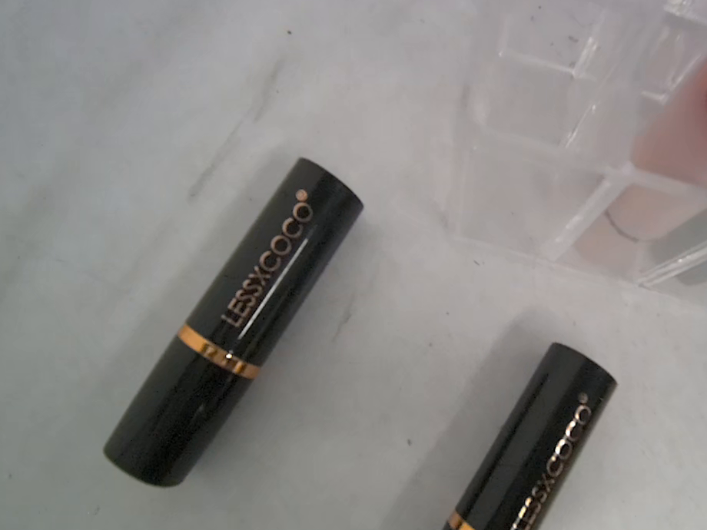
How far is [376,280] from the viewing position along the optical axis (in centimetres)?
14.2

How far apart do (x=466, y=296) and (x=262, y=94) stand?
77mm

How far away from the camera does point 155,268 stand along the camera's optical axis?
0.494 feet

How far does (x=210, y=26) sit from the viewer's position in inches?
6.35

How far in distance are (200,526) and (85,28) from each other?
0.127 m

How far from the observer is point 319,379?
0.140 m

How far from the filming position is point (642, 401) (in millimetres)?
126

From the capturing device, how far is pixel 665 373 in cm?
12.6

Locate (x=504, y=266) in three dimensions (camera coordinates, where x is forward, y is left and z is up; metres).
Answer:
(0.138, -0.042, -0.001)

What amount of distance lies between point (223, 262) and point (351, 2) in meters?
0.078

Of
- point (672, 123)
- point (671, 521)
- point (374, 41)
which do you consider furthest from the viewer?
point (374, 41)

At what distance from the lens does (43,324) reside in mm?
151

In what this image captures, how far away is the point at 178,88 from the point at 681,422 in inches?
6.37

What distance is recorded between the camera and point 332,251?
0.135m

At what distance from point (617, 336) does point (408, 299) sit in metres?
0.059

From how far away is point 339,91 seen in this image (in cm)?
15.3

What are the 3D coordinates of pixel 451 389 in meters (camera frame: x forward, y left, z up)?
(0.134, -0.027, -0.031)

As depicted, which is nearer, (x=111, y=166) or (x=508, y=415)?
(x=508, y=415)

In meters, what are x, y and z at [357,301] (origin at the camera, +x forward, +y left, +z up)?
(0.142, -0.003, -0.010)

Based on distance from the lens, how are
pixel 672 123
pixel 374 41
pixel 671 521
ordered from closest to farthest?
1. pixel 672 123
2. pixel 671 521
3. pixel 374 41

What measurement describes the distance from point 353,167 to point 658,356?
0.321 feet

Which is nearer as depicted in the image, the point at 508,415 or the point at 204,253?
the point at 508,415
